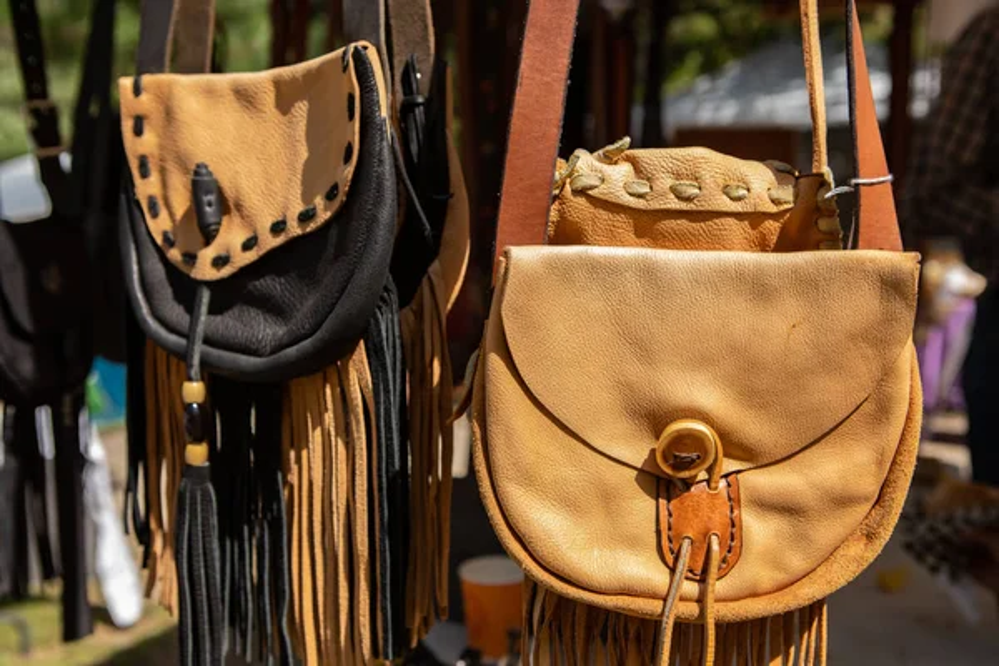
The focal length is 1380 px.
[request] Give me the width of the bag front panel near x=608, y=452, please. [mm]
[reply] Somewhere near 215 millimeters.
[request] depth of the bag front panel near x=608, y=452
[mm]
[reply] I'd estimate 685 millimeters.
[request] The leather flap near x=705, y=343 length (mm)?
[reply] 195 millimeters or so.
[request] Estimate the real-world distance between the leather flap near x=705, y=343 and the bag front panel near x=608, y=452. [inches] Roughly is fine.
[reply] Best guess: 3 inches.
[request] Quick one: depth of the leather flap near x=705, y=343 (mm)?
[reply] 672 millimeters.
